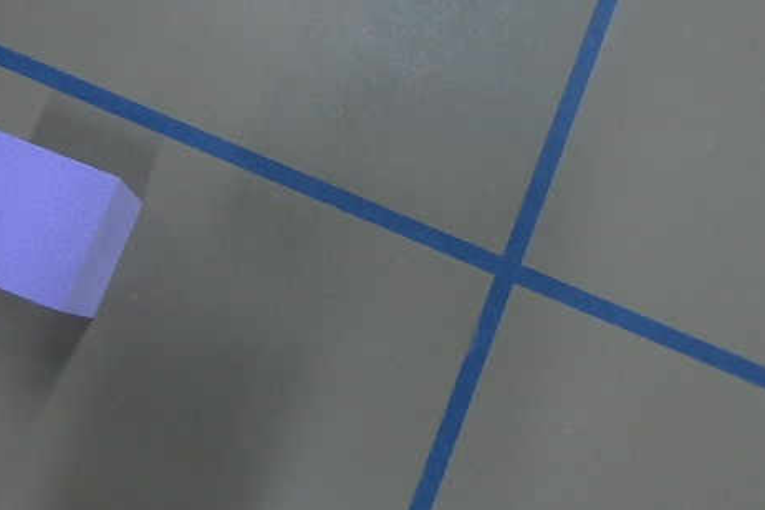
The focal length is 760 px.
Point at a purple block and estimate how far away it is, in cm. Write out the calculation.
Pixel: (38, 224)
Endpoints: (10, 292), (63, 157)
Size in the image = sqrt((63 - 10)^2 + (292 - 157)^2) = 145 px
Real size ≈ 6.0 cm
Depth = focal length * real size / size in the image = 760 * 6.0 / 145 = 31.4 cm
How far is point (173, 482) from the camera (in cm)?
35.8
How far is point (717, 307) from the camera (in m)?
0.388
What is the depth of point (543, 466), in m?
0.368
